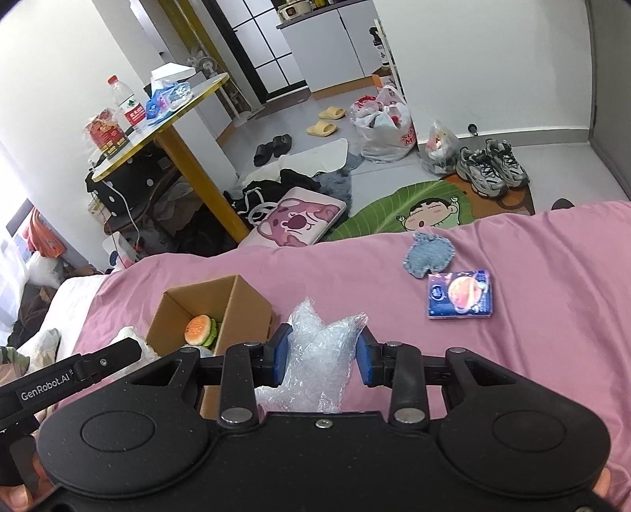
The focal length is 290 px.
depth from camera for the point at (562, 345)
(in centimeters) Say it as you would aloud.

Twenty-one centimetres.

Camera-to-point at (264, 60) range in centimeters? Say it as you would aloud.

Two hundred thirty-seven centimetres.

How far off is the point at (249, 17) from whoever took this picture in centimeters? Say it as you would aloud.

One hundred ninety-eight centimetres.

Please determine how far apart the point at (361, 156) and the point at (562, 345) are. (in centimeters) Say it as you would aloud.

One hundred thirty-one centimetres.

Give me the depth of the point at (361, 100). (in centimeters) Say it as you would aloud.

One hundred forty-eight centimetres.

